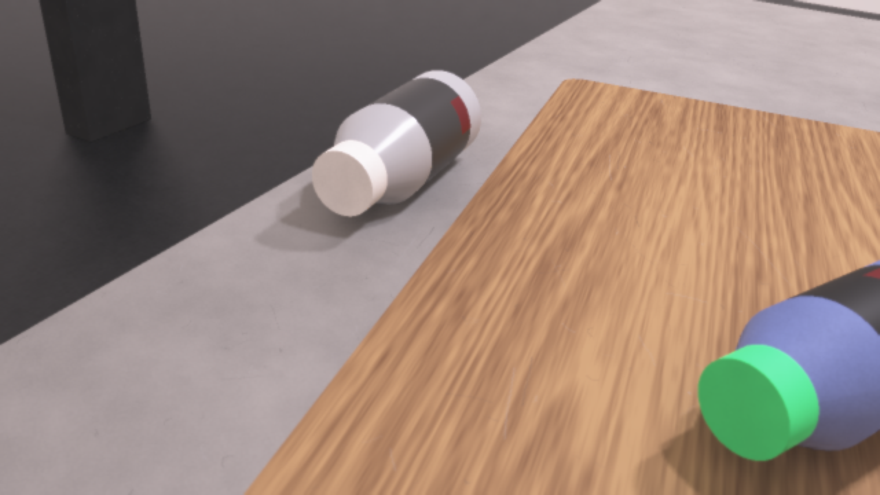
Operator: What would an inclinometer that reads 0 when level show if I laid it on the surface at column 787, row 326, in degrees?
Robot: 34
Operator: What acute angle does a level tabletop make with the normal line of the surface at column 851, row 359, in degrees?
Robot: 46
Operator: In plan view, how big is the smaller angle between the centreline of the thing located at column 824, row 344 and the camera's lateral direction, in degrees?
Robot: 33
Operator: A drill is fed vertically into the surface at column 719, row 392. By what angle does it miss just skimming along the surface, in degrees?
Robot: 0
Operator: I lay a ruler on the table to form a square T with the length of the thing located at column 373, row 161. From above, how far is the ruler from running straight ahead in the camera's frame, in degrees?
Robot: 65
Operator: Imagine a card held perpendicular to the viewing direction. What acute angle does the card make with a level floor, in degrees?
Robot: 59
